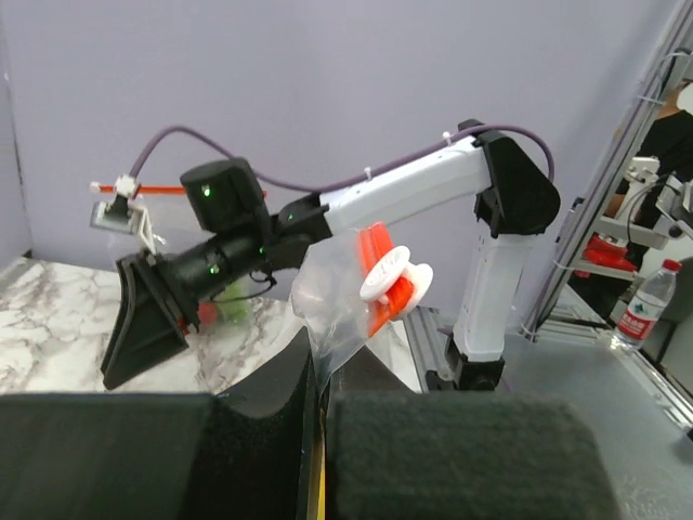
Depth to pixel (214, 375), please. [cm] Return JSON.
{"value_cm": 64}
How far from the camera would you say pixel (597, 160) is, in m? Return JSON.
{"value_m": 0.79}
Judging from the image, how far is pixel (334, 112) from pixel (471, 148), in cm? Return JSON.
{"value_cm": 36}
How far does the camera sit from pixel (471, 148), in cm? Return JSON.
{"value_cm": 43}
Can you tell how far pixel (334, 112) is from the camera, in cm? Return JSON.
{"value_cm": 72}
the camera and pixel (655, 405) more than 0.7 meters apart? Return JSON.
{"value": true}
